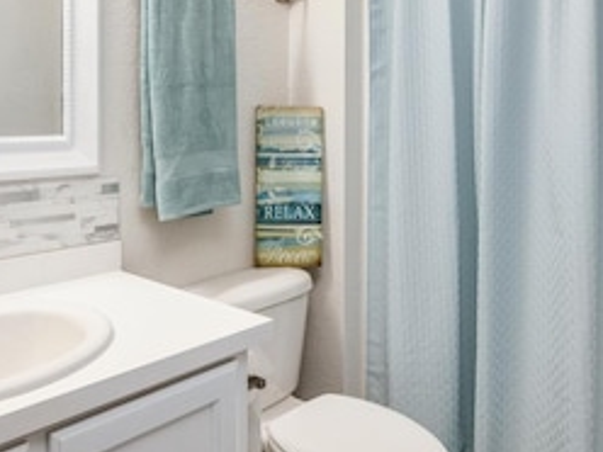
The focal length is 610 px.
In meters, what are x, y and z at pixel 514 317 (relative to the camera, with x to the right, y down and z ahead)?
(0.55, 0.21, 1.61)

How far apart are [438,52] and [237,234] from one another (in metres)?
0.78

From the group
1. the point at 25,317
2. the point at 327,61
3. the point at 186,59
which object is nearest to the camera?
the point at 25,317

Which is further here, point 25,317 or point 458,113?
point 458,113

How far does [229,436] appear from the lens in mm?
1187

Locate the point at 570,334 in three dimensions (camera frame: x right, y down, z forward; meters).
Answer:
(0.63, 0.23, 1.46)

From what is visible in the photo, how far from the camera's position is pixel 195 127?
1.56 metres

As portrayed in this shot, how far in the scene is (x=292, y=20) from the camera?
185 cm

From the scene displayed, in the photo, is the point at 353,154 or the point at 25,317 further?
the point at 353,154

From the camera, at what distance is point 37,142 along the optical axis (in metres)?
1.34

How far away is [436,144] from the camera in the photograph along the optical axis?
1.67 meters

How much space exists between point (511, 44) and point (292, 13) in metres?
0.71

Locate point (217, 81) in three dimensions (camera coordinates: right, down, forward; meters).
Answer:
(-0.22, -0.40, 1.59)

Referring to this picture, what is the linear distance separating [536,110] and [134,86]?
39.5 inches

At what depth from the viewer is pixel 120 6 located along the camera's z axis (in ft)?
4.70

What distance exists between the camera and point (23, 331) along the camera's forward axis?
1250mm

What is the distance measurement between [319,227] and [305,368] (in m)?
0.46

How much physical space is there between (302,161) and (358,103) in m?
0.25

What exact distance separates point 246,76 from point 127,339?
91cm

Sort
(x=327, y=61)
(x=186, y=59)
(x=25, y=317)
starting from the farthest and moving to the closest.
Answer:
(x=327, y=61)
(x=186, y=59)
(x=25, y=317)

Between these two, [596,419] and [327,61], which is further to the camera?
[327,61]

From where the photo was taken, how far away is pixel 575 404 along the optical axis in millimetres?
1470

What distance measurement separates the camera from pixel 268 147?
1.80 m
